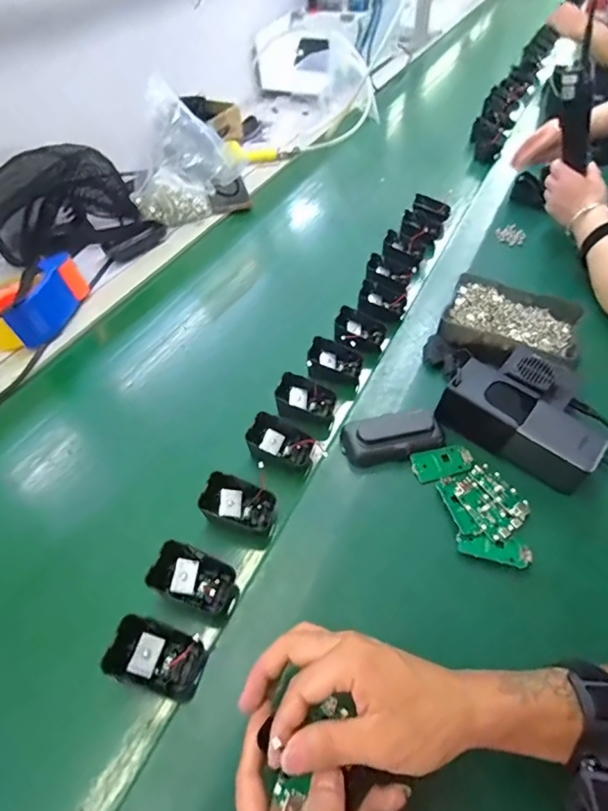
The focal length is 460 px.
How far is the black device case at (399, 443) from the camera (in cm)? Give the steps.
Opposite edges: (341, 448), (441, 428)
Actual span ≈ 10.9 cm
Span in the image = √((441 − 341)² + (448 − 428)²) = 102 px
Depth = focal length × actual span / span in the image = 460 × 10.9 / 102 = 49.2 cm
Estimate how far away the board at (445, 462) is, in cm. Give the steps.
Opposite edges: (412, 470), (472, 456)
Actual span ≈ 6.5 cm
Span in the image = √((472 − 412)² + (470 − 456)²) = 62 px
Depth = focal length × actual span / span in the image = 460 × 6.5 / 62 = 48.2 cm
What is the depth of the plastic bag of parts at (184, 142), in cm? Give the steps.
Opposite edges: (167, 84), (167, 227)
Actual span ≈ 24.5 cm
Span in the image = 227 − 84 = 143 px
Depth = focal length × actual span / span in the image = 460 × 24.5 / 143 = 78.8 cm
